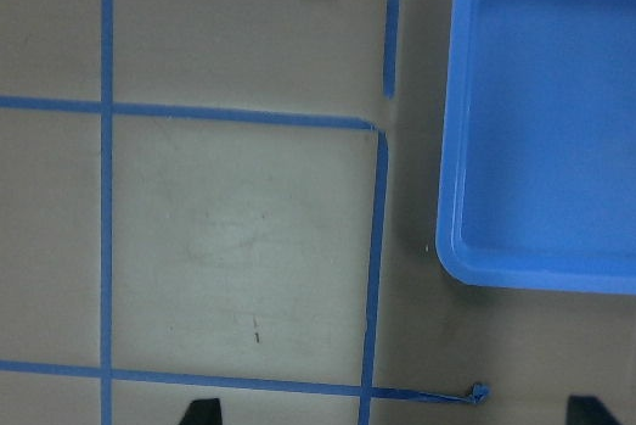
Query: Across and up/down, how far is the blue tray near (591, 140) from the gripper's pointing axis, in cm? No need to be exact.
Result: 19 to the right / 7 up
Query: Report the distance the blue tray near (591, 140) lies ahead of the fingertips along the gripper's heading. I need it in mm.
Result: 336
